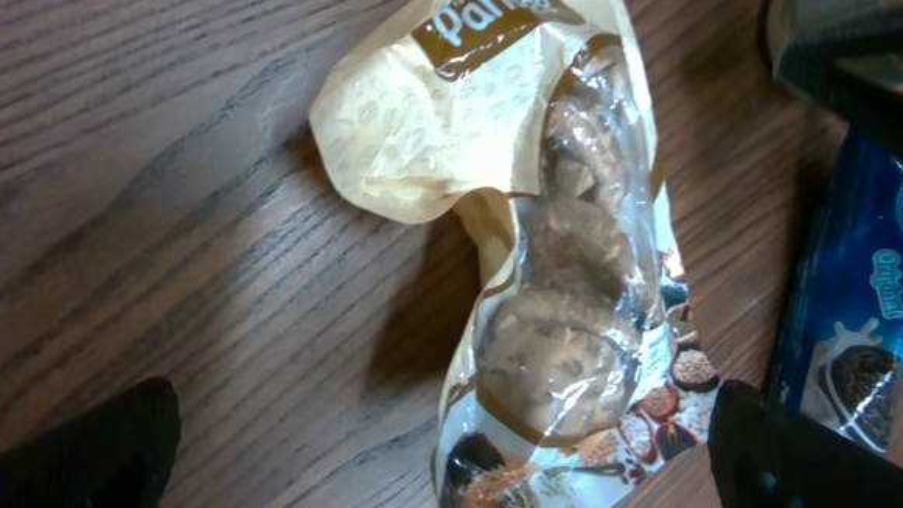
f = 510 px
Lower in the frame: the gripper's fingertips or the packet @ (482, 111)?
the gripper's fingertips
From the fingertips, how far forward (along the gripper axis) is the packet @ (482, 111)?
8.4 cm
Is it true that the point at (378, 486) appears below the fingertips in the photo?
yes
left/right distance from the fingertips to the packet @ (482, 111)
right: 1.5 cm
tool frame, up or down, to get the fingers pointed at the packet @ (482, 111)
up
